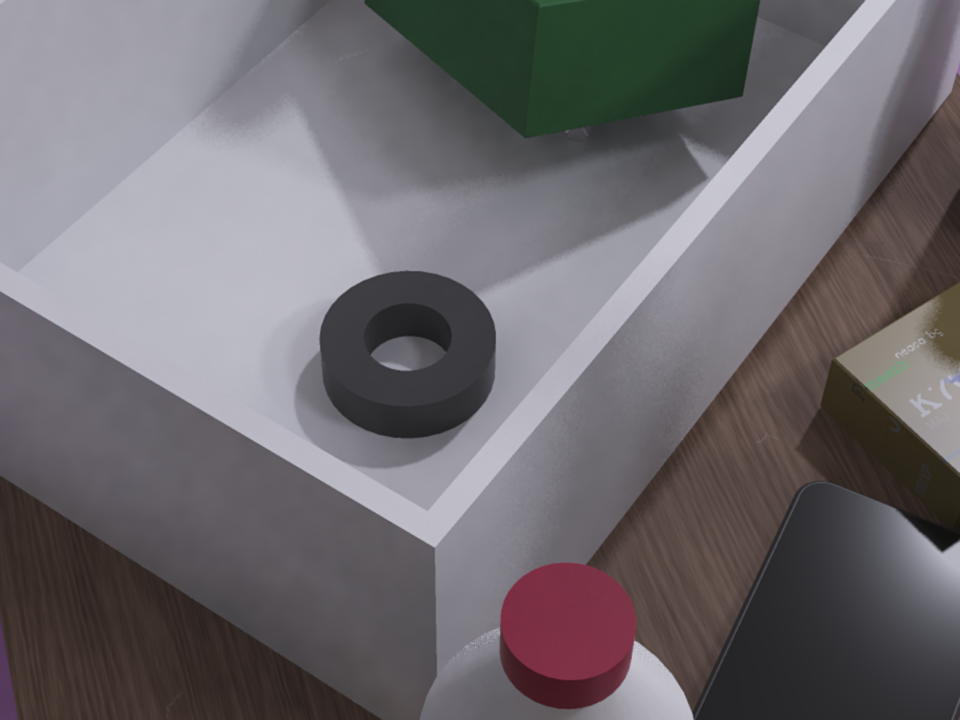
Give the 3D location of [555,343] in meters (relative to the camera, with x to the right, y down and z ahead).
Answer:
(0.028, -0.006, 0.681)

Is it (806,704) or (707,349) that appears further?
(707,349)

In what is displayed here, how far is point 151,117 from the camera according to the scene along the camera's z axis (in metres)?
0.730

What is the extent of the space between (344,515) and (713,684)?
0.152 meters

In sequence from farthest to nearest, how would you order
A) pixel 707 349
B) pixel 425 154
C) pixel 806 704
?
pixel 425 154 > pixel 707 349 > pixel 806 704

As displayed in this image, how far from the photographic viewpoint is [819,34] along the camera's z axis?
2.582 feet

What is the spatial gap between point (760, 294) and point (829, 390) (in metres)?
0.043

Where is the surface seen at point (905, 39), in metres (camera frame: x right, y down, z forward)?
(0.157, -0.118, 0.666)

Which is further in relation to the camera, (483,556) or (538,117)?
(538,117)

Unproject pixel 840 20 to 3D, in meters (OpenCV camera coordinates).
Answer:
(0.154, -0.145, 0.775)

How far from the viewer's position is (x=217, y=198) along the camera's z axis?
28.63 inches

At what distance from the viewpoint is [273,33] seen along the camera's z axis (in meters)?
0.778

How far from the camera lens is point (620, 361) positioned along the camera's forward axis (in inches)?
21.60

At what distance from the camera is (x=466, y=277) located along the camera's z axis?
2.302 feet

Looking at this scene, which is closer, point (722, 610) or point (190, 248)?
point (722, 610)

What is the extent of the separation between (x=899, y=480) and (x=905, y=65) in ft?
0.524

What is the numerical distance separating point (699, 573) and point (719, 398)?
0.077 m

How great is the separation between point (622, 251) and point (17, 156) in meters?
0.233

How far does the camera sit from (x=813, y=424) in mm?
662

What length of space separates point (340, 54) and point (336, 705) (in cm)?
31.3

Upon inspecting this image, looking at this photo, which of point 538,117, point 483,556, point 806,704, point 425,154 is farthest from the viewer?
point 425,154

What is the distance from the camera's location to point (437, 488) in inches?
25.13

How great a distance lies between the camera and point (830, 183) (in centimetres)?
66.9
